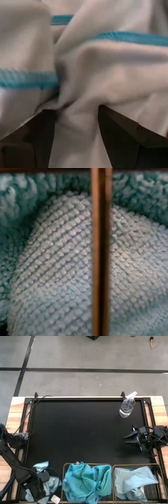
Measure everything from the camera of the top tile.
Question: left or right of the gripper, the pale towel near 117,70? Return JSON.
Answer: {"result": "right"}

